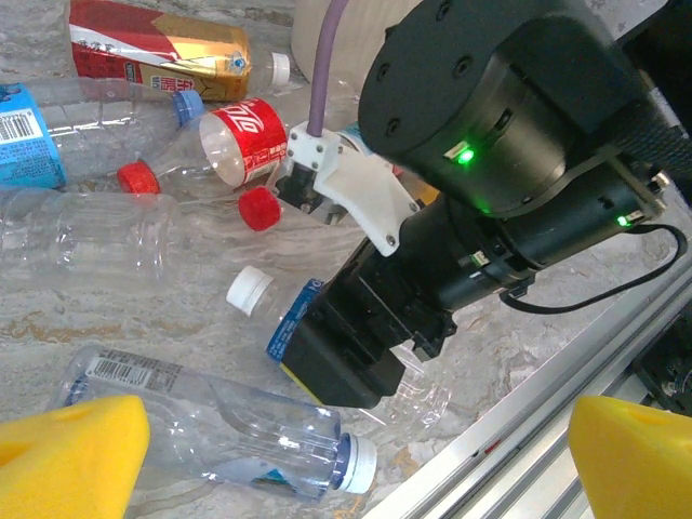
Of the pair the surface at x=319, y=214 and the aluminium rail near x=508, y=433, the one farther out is the aluminium rail near x=508, y=433.
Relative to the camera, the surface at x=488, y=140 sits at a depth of 12.6 cm.
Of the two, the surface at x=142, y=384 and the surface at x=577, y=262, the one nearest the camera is the surface at x=142, y=384.
